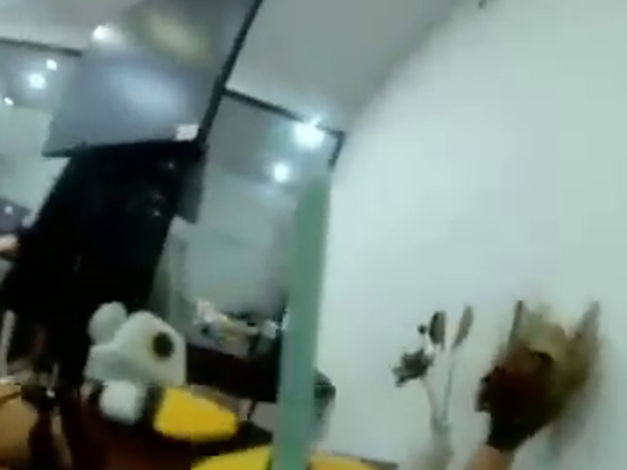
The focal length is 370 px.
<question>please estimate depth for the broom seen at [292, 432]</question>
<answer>approximately 0.084 m</answer>
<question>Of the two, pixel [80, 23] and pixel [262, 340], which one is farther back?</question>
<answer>pixel [80, 23]</answer>
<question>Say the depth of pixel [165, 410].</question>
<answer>approximately 0.173 m</answer>
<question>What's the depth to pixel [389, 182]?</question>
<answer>approximately 1.588 m</answer>
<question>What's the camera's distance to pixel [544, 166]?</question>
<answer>approximately 0.685 m</answer>
